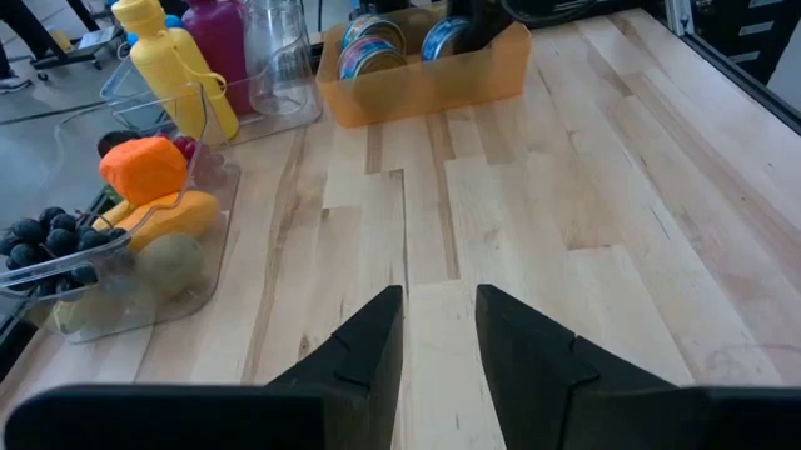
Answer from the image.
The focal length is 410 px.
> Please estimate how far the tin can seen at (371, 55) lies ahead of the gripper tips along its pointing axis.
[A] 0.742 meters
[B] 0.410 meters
[B]
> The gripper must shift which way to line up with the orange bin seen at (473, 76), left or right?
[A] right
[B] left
[A]
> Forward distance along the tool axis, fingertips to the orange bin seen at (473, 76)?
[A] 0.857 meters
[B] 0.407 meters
[B]
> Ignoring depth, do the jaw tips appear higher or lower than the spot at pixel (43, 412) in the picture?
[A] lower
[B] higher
[B]
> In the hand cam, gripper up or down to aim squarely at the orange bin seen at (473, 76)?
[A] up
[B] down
[A]
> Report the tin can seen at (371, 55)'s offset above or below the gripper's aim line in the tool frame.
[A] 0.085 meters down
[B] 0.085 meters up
[B]
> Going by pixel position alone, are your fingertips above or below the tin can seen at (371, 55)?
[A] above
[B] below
[B]
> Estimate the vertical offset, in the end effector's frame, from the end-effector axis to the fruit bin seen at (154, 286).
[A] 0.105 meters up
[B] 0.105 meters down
[B]
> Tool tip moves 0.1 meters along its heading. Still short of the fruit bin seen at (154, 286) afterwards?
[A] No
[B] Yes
[B]
